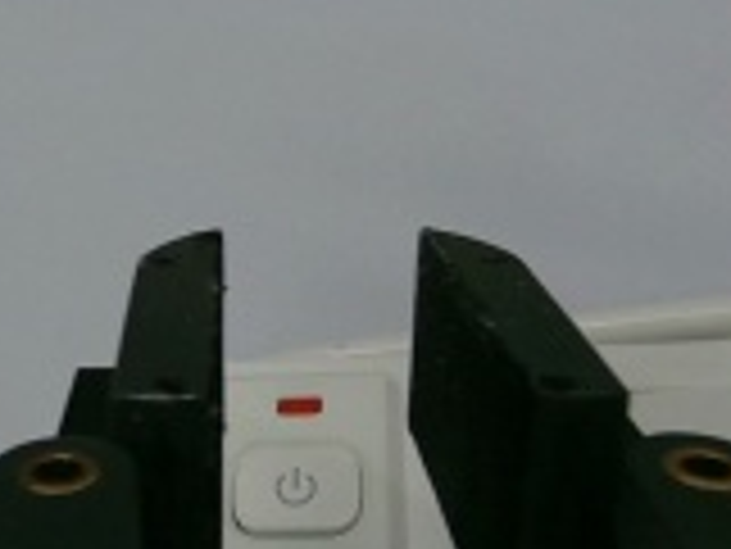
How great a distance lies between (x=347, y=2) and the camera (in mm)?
258

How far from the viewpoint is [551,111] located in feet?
0.734

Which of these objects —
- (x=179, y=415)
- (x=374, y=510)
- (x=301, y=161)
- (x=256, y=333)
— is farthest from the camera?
(x=301, y=161)

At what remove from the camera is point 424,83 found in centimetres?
23.4

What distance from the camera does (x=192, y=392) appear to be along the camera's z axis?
73 mm

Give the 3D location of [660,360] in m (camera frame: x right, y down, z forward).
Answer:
(0.042, 0.012, 0.149)

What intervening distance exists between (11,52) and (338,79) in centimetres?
9.2

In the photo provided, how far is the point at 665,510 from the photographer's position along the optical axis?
6.9 cm

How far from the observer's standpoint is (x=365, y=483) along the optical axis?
0.138 m

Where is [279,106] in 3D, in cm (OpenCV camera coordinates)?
(-2.1, -4.0, 23.3)

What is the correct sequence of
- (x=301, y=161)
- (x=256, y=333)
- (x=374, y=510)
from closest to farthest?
(x=374, y=510), (x=256, y=333), (x=301, y=161)

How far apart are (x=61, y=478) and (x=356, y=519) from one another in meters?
0.071

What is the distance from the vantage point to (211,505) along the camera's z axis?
76 millimetres

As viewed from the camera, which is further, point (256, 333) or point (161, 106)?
point (161, 106)

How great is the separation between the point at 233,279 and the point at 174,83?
0.068 m

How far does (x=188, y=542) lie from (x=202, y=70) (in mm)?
185

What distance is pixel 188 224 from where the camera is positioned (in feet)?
0.688

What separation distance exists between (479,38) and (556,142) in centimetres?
4.1

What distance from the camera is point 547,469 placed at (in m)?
0.077

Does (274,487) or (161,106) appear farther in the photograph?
(161,106)

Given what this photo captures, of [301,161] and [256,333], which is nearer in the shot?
[256,333]

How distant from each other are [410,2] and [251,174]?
0.231 ft

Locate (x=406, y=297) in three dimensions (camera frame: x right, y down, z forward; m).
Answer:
(0.007, 0.004, 0.192)
